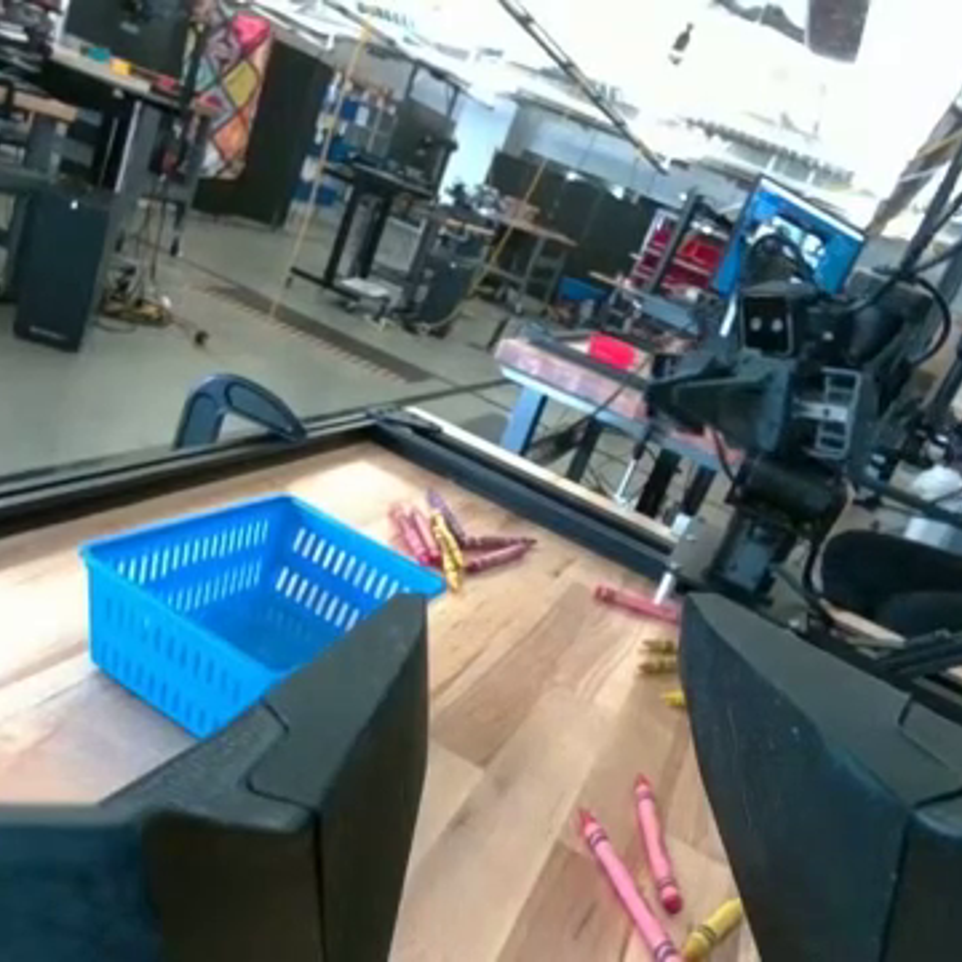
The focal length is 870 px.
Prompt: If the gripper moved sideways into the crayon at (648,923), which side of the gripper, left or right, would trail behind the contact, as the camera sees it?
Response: left

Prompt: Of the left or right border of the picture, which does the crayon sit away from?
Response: left

